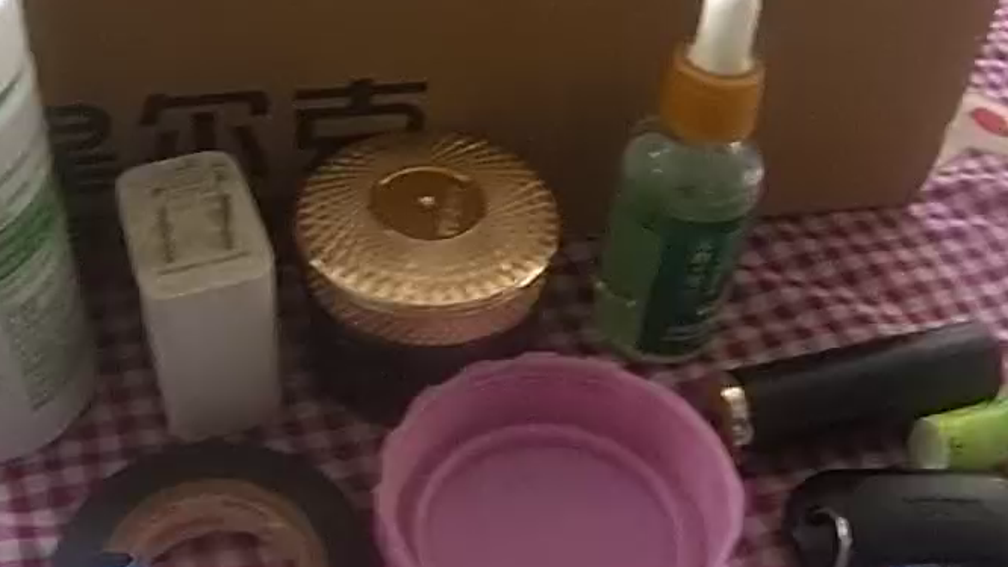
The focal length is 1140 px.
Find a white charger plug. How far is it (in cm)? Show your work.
Position in the image: (199, 292)
Opposite edges: (141, 310), (275, 279)
Span in the image = √((275 - 141)² + (310 - 279)²) = 138 px
Actual span ≈ 2.7 cm
Depth = focal length × actual span / span in the image = 1140 × 2.7 / 138 = 22.3 cm
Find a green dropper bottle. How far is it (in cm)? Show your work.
Position in the image: (690, 201)
Opposite edges: (622, 153), (763, 182)
Span in the image = √((763 - 622)² + (182 - 153)²) = 144 px
Actual span ≈ 3.1 cm
Depth = focal length × actual span / span in the image = 1140 × 3.1 / 144 = 24.5 cm
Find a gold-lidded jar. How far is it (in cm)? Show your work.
Position in the image: (429, 247)
Opposite edges: (310, 289), (554, 248)
Span in the image = √((554 - 310)² + (289 - 248)²) = 247 px
Actual span ≈ 5.1 cm
Depth = focal length × actual span / span in the image = 1140 × 5.1 / 247 = 23.5 cm
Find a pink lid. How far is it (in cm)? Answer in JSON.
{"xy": [559, 525], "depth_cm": 23.1}
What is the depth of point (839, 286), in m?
0.297
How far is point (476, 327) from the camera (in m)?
0.229
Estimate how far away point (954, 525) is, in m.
0.227
